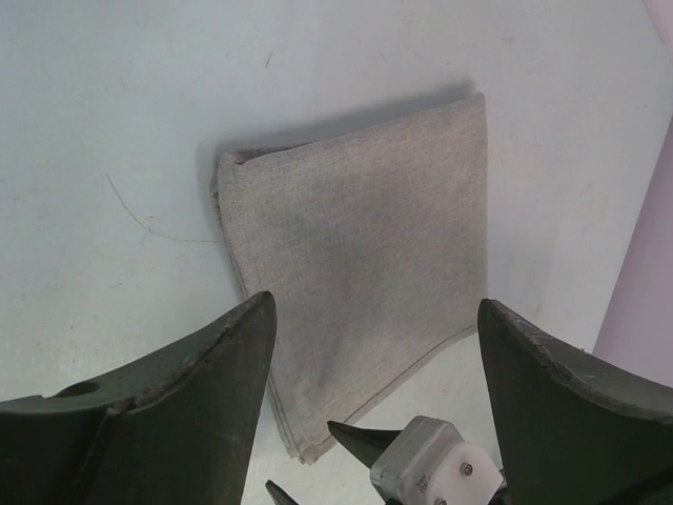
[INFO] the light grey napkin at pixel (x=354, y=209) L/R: Left.
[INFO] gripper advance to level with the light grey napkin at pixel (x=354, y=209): 15.8 centimetres.
